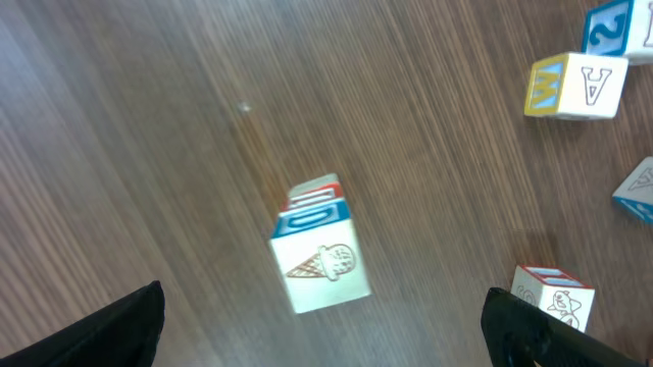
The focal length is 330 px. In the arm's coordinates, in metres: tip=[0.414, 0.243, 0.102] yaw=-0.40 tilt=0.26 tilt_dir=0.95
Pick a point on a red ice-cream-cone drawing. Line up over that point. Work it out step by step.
Red ice-cream-cone drawing: pixel (332, 263)
Spot straight below the gripper: (319, 271)
Gap right in the picture ≈ 0.004 m
Gap up in the picture ≈ 0.003 m
Picture right, in the arm's axes = (cos(yaw), sin(yaw)) = (cos(-0.40), sin(-0.40)) = (0.921, -0.389)
Picture up, in the arm's axes = (-sin(yaw), cos(yaw)) = (0.389, 0.921)
Move = gap right · picture right + gap up · picture up = 0.004 · (0.921, -0.389) + 0.003 · (0.389, 0.921) = (0.005, 0.001) m
Target = tip + move = (0.414, 0.243) + (0.005, 0.001) = (0.419, 0.244) m
Distance to move = √(0.005² + 0.001²) = 0.005 m
Already lined up (within 0.02 m)? 0.005 < 0.02, so yes
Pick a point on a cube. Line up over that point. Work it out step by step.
Cube: pixel (545, 285)
Spot straight below the gripper: (319, 271)
Gap right in the picture ≈ 0.131 m
Gap up in the picture ≈ -0.039 m
Picture right, in the arm's axes = (cos(yaw), sin(yaw)) = (cos(-0.40), sin(-0.40)) = (0.921, -0.389)
Picture up, in the arm's axes = (-sin(yaw), cos(yaw)) = (0.389, 0.921)
Move = gap right · picture right + gap up · picture up = 0.131 · (0.921, -0.389) + (-0.039) · (0.389, 0.921) = (0.105, -0.087) m
Target = tip + move = (0.414, 0.243) + (0.105, -0.087) = (0.519, 0.156) m
Distance to move = √(0.105² + (-0.087)²) = 0.136 m
Already lined up (within 0.02 m)? 0.136 ≥ 0.02, so no
